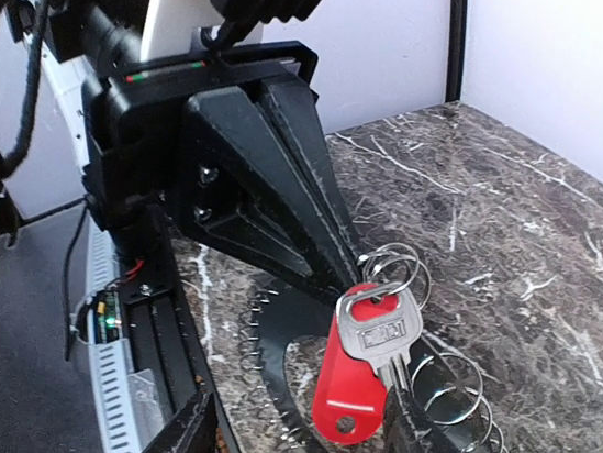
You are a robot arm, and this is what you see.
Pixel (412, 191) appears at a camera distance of 55 cm.
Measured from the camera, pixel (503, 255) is 44 cm away.
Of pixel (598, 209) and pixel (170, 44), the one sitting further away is pixel (598, 209).
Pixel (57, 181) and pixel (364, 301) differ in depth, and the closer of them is pixel (364, 301).
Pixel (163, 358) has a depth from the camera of 37 cm.
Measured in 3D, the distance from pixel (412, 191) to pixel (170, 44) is 49 cm.
